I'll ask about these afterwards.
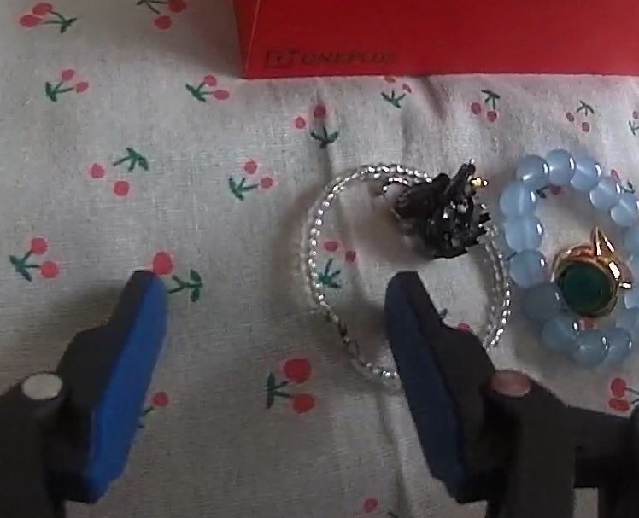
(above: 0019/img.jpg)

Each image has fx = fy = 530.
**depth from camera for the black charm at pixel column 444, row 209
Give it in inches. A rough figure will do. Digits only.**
5

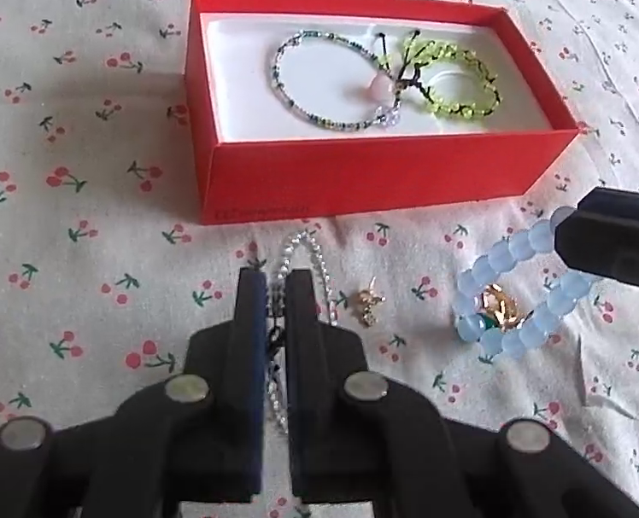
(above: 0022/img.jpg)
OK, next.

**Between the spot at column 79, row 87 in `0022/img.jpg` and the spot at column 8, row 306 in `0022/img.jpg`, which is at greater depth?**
spot at column 79, row 87 in `0022/img.jpg`

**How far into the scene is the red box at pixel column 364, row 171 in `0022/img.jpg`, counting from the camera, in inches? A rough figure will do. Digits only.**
8

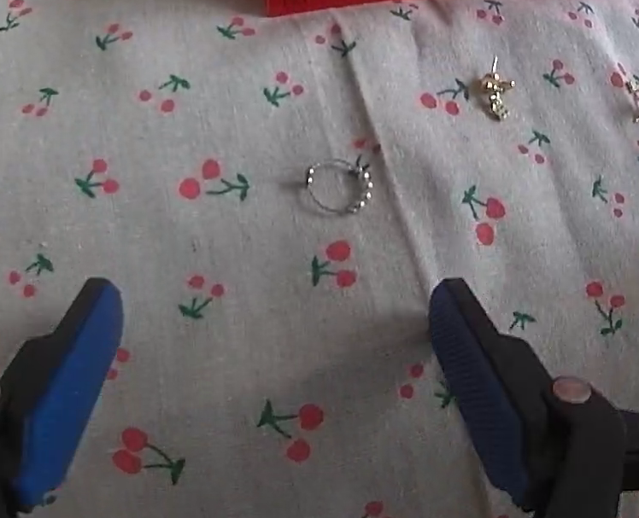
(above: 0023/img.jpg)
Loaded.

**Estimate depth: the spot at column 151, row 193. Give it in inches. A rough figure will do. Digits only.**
5

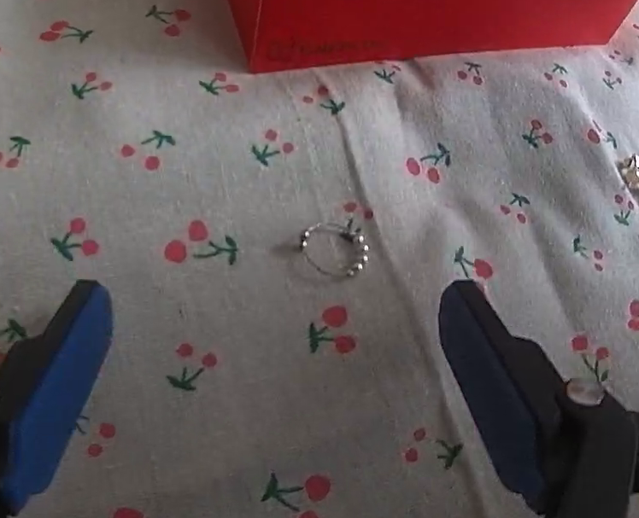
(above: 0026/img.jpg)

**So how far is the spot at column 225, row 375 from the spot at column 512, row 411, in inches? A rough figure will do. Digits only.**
3

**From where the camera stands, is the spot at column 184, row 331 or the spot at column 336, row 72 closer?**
spot at column 184, row 331

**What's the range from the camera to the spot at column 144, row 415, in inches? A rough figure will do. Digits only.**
5

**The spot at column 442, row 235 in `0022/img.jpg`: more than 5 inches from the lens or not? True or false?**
True

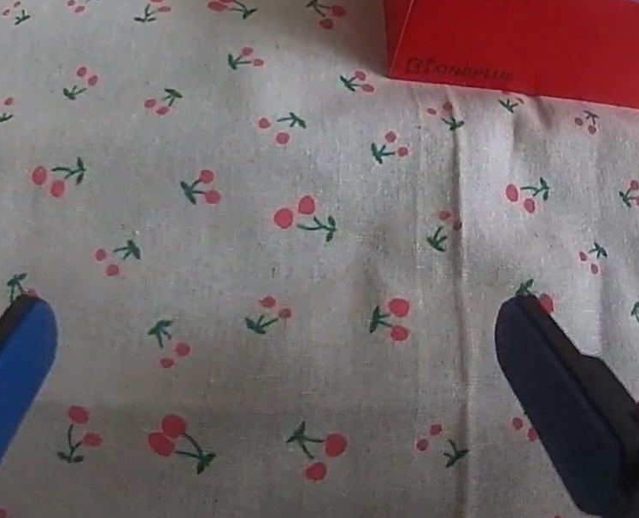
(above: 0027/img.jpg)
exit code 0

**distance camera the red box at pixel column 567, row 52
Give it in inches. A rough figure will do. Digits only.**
6

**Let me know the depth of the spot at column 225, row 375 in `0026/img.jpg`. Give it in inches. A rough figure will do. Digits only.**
5

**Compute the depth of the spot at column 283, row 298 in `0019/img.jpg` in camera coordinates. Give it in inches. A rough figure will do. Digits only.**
5

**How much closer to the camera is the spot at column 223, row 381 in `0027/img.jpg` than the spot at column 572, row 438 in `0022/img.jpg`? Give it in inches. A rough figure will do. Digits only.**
3

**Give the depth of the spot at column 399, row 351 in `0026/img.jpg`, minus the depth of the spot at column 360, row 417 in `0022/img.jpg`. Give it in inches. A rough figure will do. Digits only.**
2

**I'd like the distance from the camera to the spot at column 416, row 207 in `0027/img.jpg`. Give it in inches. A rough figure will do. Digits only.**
6

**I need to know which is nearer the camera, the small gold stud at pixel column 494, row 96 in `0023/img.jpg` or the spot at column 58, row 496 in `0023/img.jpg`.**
spot at column 58, row 496 in `0023/img.jpg`

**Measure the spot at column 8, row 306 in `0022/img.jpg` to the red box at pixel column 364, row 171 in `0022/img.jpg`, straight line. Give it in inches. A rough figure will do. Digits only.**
6

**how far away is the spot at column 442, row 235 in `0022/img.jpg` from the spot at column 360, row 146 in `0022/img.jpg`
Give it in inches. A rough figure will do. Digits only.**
3

